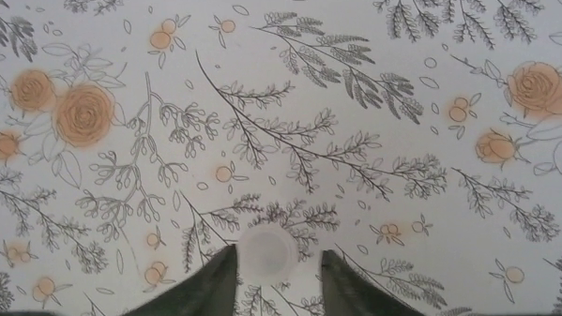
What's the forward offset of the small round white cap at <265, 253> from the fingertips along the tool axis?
Estimated 3.0cm.

